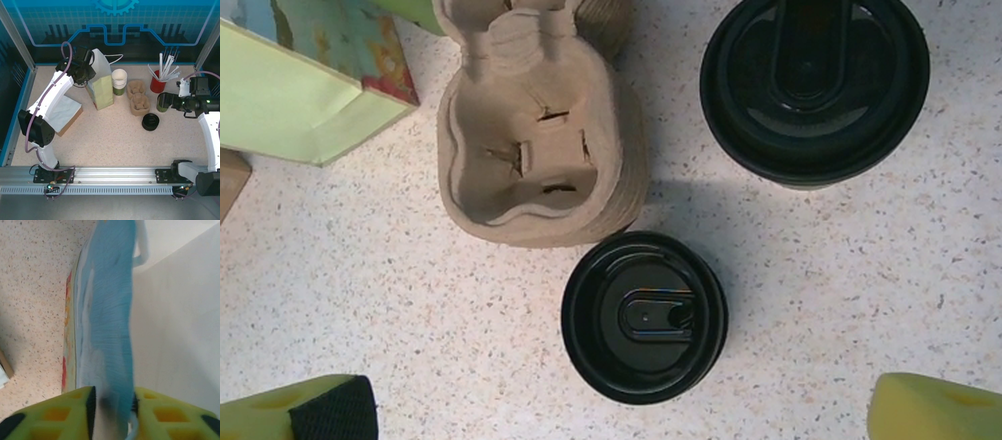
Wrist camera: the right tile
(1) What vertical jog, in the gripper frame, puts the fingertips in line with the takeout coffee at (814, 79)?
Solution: 2.6 cm up
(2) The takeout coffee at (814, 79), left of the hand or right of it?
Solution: Right
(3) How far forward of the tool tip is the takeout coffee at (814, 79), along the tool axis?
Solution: 13.7 cm
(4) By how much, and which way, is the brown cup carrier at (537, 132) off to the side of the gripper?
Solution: 4.6 cm left
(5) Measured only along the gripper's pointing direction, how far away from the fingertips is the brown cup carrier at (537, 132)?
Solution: 23.8 cm
